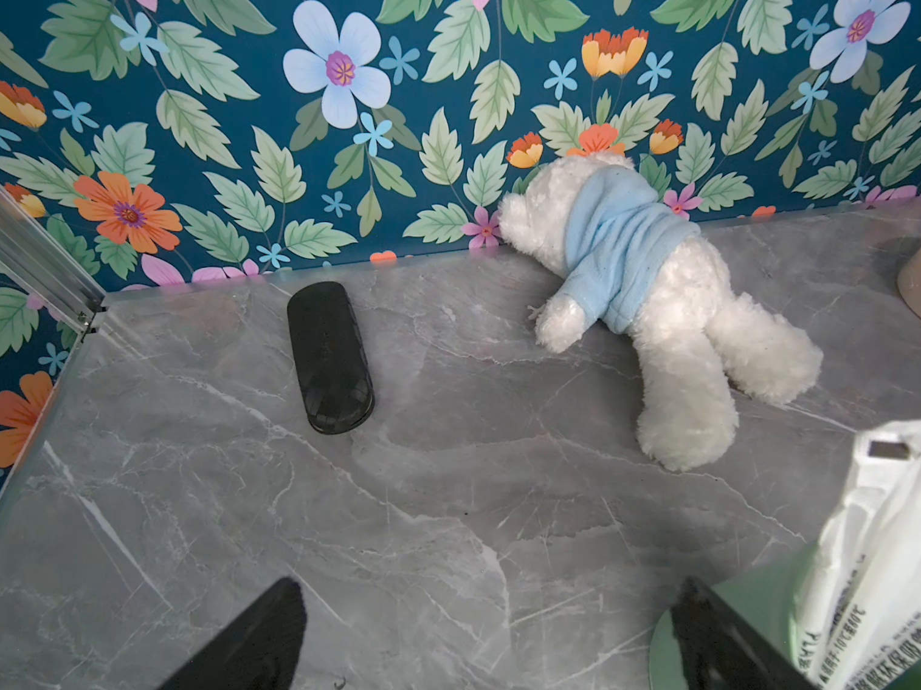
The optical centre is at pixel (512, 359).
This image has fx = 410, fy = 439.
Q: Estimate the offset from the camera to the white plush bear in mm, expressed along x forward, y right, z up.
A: (329, 151, 10)
